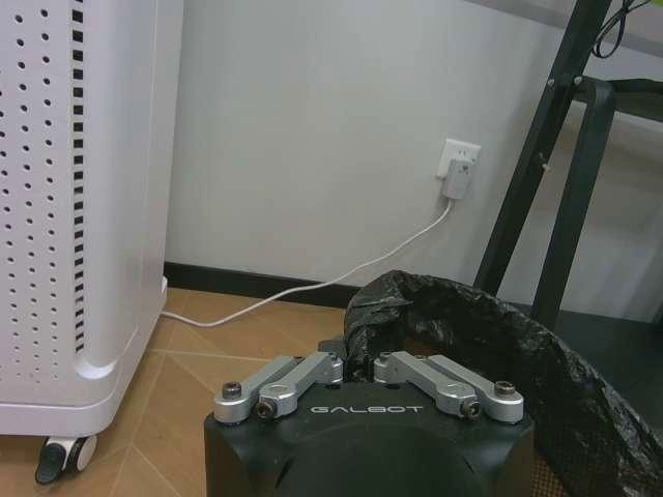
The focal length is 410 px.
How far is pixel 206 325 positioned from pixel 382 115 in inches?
21.71

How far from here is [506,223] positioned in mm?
837

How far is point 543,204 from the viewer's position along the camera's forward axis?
3.176 feet

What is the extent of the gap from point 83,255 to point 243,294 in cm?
55.7

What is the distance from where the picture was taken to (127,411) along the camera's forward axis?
566 millimetres

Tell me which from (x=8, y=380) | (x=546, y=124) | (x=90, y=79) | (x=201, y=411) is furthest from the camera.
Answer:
(x=546, y=124)

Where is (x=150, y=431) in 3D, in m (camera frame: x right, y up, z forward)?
(-0.246, -0.240, 0.544)

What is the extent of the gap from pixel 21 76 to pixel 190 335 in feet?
1.745

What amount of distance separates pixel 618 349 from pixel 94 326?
1028 millimetres

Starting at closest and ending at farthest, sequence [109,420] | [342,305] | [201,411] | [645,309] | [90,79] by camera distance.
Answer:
[90,79], [109,420], [201,411], [342,305], [645,309]

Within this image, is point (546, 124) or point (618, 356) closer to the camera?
point (546, 124)

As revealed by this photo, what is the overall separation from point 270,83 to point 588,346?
877mm

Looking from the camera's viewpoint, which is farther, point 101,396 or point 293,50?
point 293,50

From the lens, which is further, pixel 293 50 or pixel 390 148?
pixel 390 148

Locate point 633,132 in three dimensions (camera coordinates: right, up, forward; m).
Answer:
(0.688, 0.278, 0.926)

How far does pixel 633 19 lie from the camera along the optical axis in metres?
0.833

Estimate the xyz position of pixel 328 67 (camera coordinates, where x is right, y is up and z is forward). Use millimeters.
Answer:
(-9, 360, 787)

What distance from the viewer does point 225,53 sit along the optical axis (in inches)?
29.60

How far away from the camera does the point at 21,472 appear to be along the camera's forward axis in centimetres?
45.5

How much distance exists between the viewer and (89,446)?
46.8cm

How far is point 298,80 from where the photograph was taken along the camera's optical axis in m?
0.787

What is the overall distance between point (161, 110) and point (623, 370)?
0.963 m

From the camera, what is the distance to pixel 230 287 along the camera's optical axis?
0.920 metres
